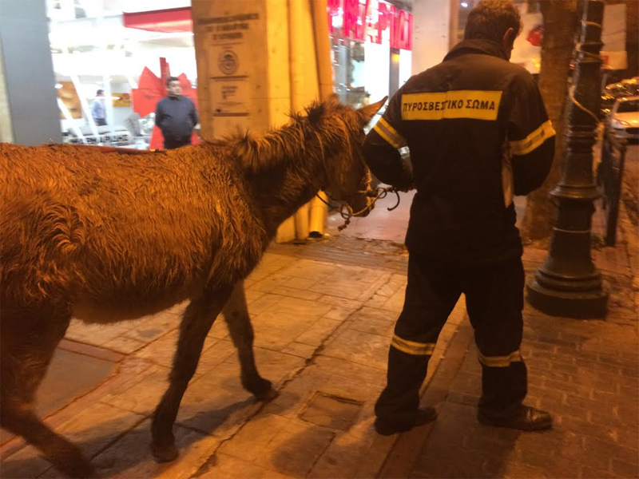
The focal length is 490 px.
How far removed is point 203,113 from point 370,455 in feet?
17.8

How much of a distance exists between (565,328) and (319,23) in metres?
4.78

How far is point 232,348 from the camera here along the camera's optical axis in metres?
3.97

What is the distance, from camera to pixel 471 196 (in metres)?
2.47

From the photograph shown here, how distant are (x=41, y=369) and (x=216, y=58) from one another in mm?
5214

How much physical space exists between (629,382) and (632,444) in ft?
2.47

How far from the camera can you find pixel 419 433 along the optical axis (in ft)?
9.60

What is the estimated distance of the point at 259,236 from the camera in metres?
2.67

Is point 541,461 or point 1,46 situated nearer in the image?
point 541,461

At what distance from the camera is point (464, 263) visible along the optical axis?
256cm

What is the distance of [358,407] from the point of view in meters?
3.21

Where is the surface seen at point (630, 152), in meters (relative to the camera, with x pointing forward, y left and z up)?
(13.25, -8.43, 2.35)

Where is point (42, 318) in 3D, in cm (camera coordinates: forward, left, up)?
(212, 120, -34)

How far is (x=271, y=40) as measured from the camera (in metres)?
6.07

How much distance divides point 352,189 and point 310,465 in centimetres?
157

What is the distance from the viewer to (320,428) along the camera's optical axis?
3004mm

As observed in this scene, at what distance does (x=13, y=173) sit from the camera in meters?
2.07

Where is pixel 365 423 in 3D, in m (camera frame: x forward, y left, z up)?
(3.05, -0.29, -1.15)

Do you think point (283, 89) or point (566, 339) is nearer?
point (566, 339)

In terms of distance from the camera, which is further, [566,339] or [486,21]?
[566,339]

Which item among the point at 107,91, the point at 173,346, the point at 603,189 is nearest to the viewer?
the point at 173,346

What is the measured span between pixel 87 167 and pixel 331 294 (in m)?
3.17

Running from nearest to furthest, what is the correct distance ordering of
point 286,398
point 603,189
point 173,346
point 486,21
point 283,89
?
point 486,21 → point 286,398 → point 173,346 → point 283,89 → point 603,189
